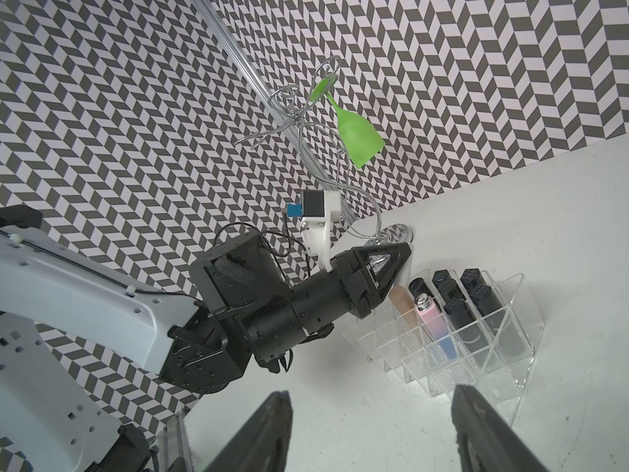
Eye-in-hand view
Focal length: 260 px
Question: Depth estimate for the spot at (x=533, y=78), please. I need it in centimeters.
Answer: The camera is 40.2 centimeters from the spot at (x=533, y=78).

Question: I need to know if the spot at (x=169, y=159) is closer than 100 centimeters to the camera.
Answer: yes

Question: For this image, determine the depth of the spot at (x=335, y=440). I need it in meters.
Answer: I'd estimate 0.291 meters.

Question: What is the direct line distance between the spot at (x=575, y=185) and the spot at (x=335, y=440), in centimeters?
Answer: About 45.7 centimeters, straight-line.

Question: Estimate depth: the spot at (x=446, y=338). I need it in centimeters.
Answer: Roughly 22.2 centimeters from the viewpoint.

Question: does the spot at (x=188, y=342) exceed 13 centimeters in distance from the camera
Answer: yes

